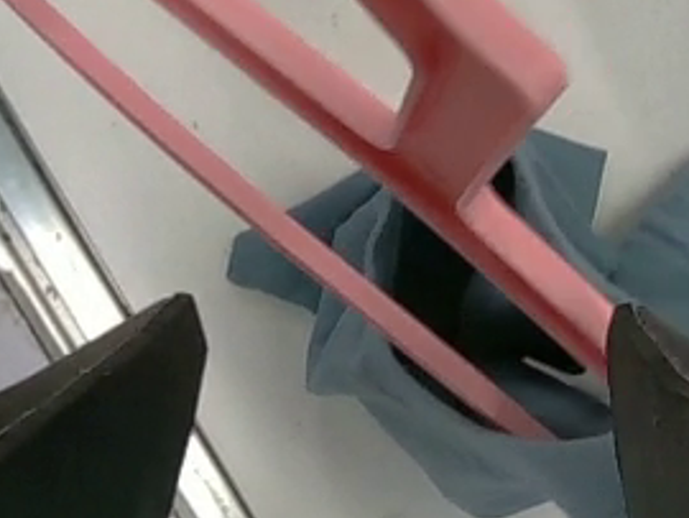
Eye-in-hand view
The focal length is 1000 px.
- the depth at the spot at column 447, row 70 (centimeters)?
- about 11.3 cm
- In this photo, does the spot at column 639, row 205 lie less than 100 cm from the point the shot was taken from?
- yep
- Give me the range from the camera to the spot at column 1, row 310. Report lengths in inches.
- about 19.1 in
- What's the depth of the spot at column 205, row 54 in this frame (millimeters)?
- about 492 mm
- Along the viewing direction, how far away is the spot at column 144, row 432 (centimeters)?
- about 12.4 cm
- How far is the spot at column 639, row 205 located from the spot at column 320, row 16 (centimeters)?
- about 19.4 cm
